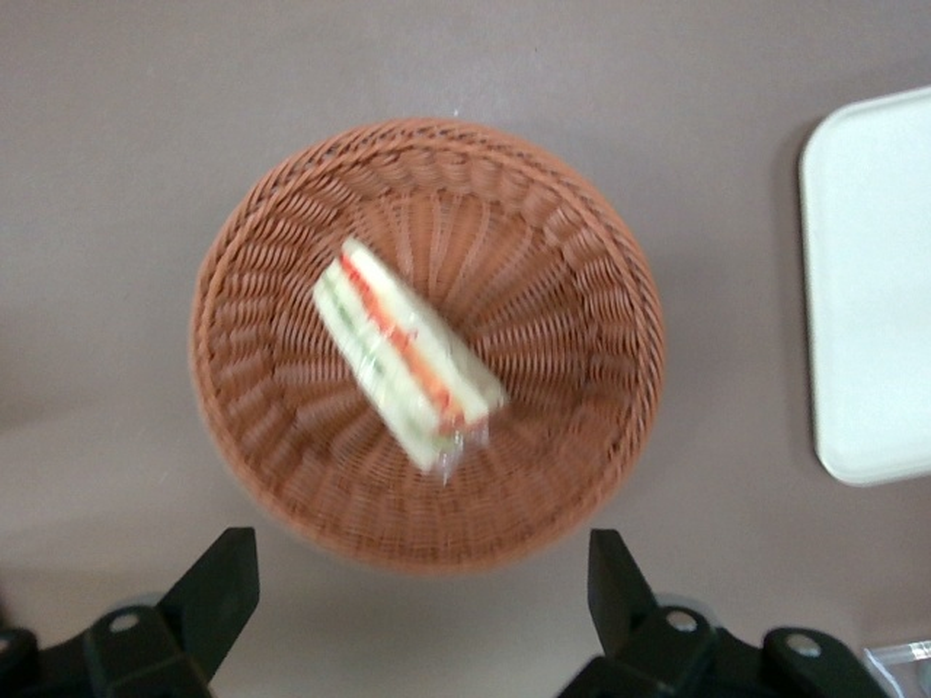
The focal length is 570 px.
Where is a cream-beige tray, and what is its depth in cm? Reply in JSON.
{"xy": [874, 291], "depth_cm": 38.8}
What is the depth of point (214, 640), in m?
0.123
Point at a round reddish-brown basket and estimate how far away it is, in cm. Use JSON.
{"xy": [566, 291], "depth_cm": 37.7}
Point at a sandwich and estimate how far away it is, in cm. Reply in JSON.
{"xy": [405, 356], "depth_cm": 30.1}
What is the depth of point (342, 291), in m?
0.338
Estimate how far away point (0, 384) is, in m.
0.408
